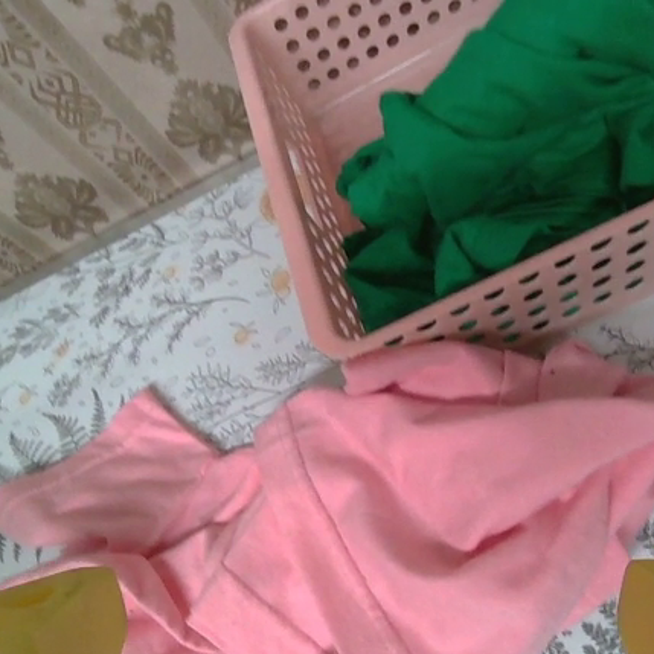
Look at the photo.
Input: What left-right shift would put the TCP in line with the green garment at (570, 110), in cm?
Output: 9 to the right
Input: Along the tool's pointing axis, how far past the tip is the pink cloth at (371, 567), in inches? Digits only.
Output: 5
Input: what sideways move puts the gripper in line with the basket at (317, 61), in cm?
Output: 3 to the left
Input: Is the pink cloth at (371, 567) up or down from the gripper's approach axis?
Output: down
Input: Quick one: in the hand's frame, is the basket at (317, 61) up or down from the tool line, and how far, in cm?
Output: 9 up
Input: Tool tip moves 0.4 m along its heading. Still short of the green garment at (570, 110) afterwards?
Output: No
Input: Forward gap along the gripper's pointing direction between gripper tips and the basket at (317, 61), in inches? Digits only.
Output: 14
